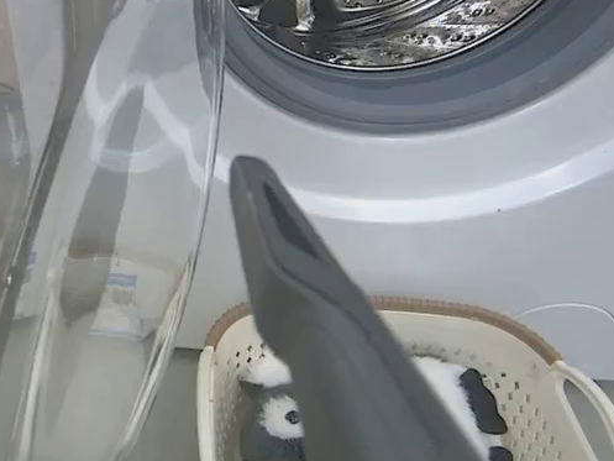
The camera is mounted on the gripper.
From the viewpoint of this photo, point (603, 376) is 74 centimeters away.
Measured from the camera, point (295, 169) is 54 centimeters away.
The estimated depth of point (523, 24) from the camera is 54 centimeters.
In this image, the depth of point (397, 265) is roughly 61 centimeters.
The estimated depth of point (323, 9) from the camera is 84 centimeters.
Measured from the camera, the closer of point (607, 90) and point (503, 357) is point (607, 90).
